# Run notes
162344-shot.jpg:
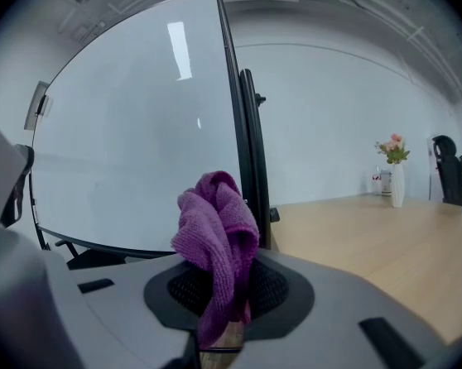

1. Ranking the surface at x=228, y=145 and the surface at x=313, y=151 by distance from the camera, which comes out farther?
the surface at x=313, y=151
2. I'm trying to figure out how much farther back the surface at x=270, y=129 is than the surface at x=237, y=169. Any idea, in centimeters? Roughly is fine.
60 centimetres
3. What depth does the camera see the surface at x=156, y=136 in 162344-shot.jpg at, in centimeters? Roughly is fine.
19 centimetres
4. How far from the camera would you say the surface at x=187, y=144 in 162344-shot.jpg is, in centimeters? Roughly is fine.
19 centimetres
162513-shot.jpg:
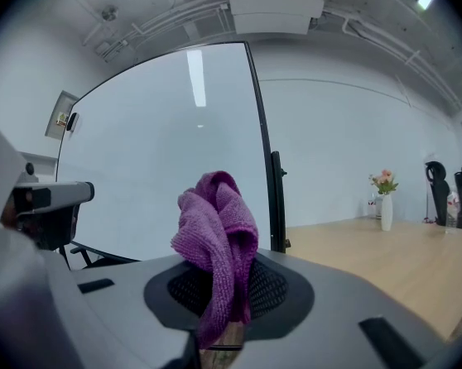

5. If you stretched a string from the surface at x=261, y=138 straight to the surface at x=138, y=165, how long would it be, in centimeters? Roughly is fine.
39 centimetres
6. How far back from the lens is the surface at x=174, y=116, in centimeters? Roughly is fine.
35 centimetres
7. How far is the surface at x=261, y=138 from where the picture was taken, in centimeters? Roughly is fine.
33 centimetres
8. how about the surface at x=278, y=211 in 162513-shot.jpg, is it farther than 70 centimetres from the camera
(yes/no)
no
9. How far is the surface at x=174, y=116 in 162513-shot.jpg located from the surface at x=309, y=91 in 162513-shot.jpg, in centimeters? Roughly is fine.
133 centimetres
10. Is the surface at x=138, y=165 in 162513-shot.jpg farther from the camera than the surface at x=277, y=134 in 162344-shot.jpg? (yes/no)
no
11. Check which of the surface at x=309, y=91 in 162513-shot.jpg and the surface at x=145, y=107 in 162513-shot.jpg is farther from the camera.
the surface at x=309, y=91 in 162513-shot.jpg
